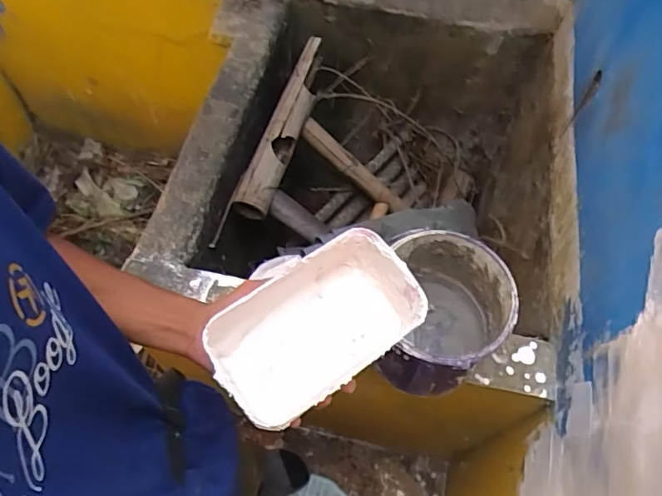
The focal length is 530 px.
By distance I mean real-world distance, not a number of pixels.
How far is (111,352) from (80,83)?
1533 mm

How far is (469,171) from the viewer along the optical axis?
1666mm

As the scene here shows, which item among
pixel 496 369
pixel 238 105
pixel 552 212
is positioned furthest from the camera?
pixel 238 105

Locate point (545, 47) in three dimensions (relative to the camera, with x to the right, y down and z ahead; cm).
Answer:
(49.1, -45.9, 121.4)

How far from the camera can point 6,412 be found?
0.957 ft

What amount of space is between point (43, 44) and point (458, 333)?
1.554 meters

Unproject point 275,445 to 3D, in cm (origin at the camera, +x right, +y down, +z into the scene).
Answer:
(-14.4, 51.4, 137.9)

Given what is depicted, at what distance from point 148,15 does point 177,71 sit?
179 mm

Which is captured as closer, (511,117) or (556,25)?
(556,25)

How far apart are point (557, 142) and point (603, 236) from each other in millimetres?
309

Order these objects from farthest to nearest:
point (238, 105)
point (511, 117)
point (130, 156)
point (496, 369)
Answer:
point (130, 156) → point (511, 117) → point (238, 105) → point (496, 369)

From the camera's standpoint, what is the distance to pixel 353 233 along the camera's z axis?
19.52 inches

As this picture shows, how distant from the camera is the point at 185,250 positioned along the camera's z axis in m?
0.929

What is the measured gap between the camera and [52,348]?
34.0 centimetres

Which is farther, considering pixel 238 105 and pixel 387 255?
pixel 238 105

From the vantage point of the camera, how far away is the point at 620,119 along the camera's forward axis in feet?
2.576

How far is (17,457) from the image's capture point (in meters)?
0.295

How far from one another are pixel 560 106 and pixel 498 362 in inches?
20.89

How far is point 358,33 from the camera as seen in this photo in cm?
133.1

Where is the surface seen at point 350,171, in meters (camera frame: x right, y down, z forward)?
(0.051, -0.200, 1.375)

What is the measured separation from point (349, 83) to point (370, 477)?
104.7 centimetres

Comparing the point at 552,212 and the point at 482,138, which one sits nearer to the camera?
the point at 552,212

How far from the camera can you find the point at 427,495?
1380mm
